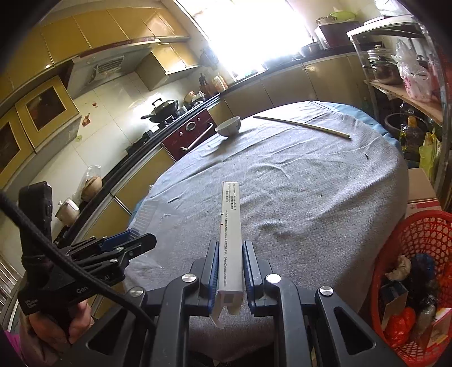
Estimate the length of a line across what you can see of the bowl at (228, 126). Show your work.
True size ≈ 10.1 cm
Edge pixels: (218, 134), (241, 123)
Size in pixels = √((241 - 218)² + (134 - 123)²) = 25 px
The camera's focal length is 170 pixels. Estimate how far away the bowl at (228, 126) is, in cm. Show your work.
Depth = focal length × true size / size in pixels = 170 × 10.1 / 25 = 68.7 cm
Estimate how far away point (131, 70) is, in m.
1.201
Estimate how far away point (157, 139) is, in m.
0.914
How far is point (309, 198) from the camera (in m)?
0.244
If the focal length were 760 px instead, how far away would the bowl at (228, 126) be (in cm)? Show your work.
Depth = focal length × true size / size in pixels = 760 × 10.1 / 25 = 307.0 cm
